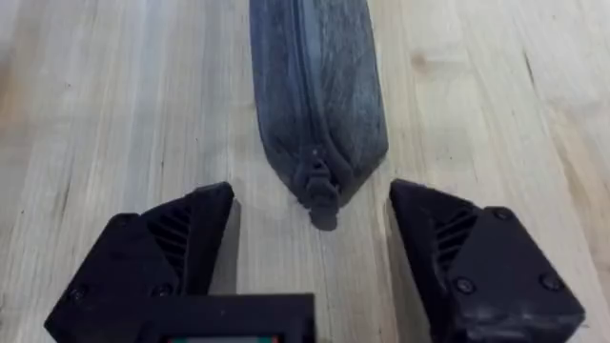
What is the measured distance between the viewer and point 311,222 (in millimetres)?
225

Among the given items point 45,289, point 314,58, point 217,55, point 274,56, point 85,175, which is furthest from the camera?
point 217,55

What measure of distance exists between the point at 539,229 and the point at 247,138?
0.665 feet

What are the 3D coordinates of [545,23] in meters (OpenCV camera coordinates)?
(0.192, -0.117, 0.282)

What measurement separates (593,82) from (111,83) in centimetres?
36.3

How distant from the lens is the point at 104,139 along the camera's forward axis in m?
0.244

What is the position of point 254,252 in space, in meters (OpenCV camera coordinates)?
(-0.034, 0.054, 0.218)

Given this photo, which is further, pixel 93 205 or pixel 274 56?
pixel 93 205

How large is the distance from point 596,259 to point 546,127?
93mm

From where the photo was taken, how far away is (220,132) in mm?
246

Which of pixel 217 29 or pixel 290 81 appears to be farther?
pixel 217 29

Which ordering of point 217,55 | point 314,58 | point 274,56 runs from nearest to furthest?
point 314,58, point 274,56, point 217,55

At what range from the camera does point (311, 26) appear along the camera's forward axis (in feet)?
0.541

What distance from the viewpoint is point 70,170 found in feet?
0.773

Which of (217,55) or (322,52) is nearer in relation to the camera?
(322,52)

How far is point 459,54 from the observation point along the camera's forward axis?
0.889 feet

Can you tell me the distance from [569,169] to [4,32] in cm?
43.4

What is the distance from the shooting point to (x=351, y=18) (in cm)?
20.0

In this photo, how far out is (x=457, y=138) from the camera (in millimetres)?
246

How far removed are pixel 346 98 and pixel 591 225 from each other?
186 millimetres

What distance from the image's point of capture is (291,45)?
0.168 metres

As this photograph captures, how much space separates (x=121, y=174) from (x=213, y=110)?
0.247 ft

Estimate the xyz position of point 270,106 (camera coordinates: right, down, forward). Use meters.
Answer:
(-0.021, -0.033, 0.189)
